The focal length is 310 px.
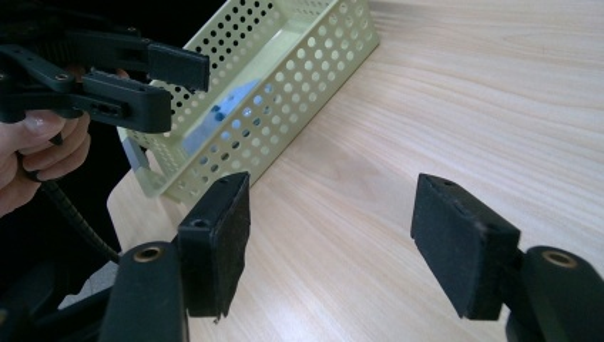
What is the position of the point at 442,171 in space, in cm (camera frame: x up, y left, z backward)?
(-0.1, -10.8, -23.8)

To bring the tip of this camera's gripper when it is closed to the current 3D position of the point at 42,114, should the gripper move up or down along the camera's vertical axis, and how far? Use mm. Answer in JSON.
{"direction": "up", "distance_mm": 37}

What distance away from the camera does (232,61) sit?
45.8 cm

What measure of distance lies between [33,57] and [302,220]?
0.212 metres

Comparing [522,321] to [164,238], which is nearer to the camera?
[522,321]

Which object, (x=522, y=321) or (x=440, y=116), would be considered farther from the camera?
(x=440, y=116)

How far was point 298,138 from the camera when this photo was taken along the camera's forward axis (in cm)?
33.9

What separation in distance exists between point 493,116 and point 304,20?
30.2 centimetres

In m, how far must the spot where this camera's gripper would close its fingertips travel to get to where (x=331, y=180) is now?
0.177

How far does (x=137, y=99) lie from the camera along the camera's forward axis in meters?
0.147

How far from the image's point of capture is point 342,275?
9.38 inches

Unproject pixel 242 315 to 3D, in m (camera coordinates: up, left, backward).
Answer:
(-0.124, 0.050, -0.265)

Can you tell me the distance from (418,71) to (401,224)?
0.512 feet

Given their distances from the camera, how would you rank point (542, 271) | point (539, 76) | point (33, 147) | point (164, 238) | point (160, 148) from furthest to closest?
point (160, 148) → point (164, 238) → point (539, 76) → point (33, 147) → point (542, 271)

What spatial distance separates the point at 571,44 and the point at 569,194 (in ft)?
0.416

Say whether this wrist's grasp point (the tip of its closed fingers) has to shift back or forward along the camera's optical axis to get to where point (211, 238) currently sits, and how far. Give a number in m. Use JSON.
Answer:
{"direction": "back", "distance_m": 0.045}

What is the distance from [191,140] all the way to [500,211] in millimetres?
332

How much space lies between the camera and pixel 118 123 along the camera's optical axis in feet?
0.508

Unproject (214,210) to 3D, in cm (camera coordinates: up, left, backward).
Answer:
(-1.0, 2.1, -7.6)

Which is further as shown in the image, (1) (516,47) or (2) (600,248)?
(1) (516,47)

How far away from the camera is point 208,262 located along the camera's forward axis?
68mm

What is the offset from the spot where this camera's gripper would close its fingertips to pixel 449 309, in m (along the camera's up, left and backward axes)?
(-0.080, -0.083, -0.079)

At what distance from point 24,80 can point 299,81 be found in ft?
0.693

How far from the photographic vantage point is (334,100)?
34.1cm

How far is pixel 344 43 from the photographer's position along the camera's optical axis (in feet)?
1.055

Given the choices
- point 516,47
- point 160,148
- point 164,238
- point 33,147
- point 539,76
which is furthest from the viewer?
point 160,148

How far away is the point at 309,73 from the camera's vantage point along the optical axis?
30.8cm
